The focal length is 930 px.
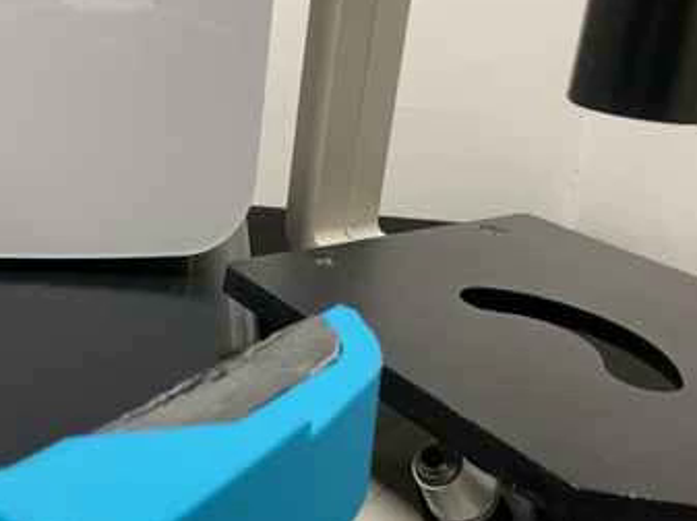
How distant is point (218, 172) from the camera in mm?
401

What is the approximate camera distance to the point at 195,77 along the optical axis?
38.1 cm

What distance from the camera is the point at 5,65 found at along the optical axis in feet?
1.21

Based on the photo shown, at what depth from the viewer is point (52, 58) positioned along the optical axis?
0.37 metres

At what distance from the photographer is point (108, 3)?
36.3cm

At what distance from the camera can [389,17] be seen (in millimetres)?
408

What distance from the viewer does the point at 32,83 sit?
374 mm
